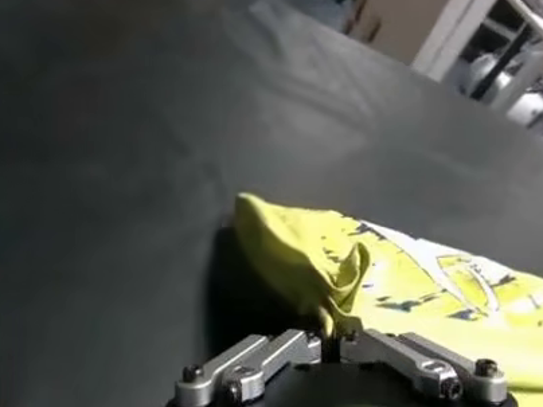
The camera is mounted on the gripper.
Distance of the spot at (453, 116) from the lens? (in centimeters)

49.0 centimeters.

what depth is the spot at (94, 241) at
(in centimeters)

26.9 centimeters.

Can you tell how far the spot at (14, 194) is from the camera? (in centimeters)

27.9 centimeters.

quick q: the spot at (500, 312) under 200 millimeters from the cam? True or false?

False.

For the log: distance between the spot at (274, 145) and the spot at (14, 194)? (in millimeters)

189 millimeters.

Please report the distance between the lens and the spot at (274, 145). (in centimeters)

37.4 centimeters.

